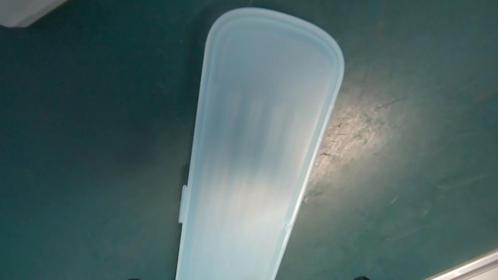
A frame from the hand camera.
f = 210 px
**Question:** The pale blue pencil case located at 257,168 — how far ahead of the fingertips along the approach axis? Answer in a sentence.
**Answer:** Along the gripper's pointing direction, the pale blue pencil case located at 257,168 lies ahead of the fingertips by 2.2 in.

